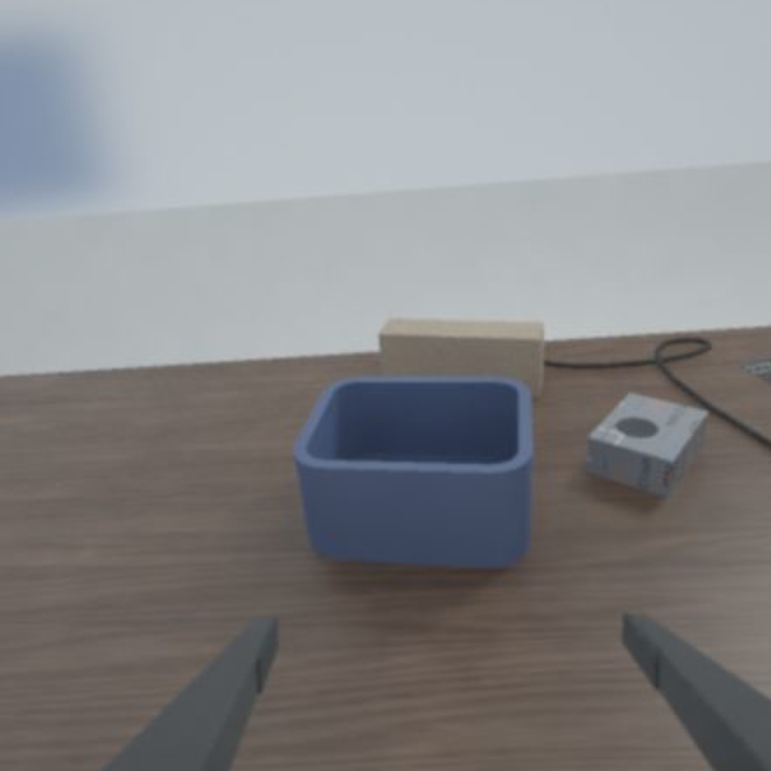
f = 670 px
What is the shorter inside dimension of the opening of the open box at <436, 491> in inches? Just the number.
4
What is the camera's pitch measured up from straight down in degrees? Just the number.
63
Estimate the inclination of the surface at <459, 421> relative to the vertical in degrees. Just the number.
0
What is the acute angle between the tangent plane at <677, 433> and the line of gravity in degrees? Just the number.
89
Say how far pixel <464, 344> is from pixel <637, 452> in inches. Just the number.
8
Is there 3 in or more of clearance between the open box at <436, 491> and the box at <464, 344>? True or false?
true
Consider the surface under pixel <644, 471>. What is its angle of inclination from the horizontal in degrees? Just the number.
90
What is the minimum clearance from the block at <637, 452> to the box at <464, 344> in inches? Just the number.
3
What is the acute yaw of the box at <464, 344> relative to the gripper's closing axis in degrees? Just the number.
15
